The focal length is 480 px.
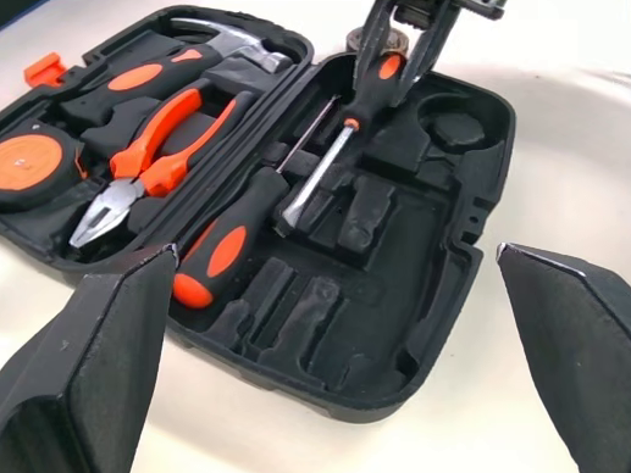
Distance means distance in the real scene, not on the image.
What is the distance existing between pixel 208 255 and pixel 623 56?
0.40 m

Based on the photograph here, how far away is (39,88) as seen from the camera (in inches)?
12.07

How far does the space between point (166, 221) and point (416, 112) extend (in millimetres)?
175

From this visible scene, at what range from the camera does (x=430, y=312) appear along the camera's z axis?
0.714 feet

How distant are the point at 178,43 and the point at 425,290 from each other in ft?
0.86

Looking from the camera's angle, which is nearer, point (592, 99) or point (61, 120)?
point (61, 120)

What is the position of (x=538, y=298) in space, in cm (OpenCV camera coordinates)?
(4.1, 1.1, 8.9)

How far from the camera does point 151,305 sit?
8.7 cm

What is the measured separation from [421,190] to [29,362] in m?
0.26

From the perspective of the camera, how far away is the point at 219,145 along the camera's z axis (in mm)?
279

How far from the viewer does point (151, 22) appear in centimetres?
37.0

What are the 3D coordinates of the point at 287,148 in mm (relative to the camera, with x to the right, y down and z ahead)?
(-17, -54, 294)

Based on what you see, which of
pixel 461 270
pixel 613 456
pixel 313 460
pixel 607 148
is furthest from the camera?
pixel 607 148

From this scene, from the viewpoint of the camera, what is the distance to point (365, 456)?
0.20 metres

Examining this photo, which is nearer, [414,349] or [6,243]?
[414,349]

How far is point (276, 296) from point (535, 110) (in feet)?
0.85

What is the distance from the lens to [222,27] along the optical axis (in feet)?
1.22

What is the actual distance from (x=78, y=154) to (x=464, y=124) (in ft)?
0.79

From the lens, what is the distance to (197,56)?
0.34m

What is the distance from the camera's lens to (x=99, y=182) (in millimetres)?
269

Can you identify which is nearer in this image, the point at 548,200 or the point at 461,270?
the point at 461,270

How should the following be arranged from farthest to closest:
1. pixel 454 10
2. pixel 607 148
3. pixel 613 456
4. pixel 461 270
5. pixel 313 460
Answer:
pixel 607 148 → pixel 454 10 → pixel 461 270 → pixel 313 460 → pixel 613 456

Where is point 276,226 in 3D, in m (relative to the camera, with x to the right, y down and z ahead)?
(-0.021, -0.005, 0.260)
